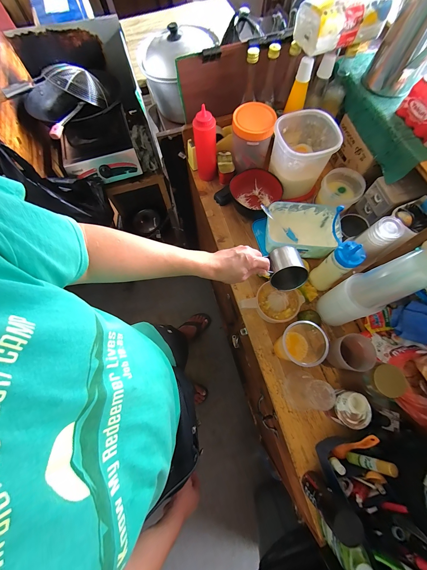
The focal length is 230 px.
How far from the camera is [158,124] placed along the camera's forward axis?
1.19 m

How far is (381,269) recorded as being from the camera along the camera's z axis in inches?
16.63

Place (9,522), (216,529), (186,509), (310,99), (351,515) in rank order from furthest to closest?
(216,529) → (310,99) → (186,509) → (351,515) → (9,522)

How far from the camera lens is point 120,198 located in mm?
1438

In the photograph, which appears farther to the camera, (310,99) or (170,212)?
(170,212)

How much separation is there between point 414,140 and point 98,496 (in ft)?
2.91

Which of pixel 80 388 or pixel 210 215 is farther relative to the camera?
pixel 210 215

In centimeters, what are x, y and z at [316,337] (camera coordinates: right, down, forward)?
(27.4, 13.9, 59.7)

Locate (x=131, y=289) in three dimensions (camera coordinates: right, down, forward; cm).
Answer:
(-57.2, 3.1, 157.7)

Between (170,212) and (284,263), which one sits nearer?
(284,263)

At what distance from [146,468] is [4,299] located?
266mm

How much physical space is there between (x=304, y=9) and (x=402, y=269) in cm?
65.4

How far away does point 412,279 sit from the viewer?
368 millimetres

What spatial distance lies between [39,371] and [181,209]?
1104 mm

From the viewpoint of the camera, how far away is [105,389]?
0.814 feet

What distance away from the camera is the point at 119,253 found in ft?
1.24

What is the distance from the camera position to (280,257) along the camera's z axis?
50.6cm

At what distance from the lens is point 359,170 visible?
2.275 feet

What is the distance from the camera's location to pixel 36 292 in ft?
0.70

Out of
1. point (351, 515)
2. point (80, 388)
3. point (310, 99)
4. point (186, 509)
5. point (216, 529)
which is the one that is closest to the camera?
point (80, 388)

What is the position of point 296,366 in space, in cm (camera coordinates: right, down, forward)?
(21.4, 21.0, 58.3)

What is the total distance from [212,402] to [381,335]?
41.26 inches

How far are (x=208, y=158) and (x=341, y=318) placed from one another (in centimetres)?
61.3
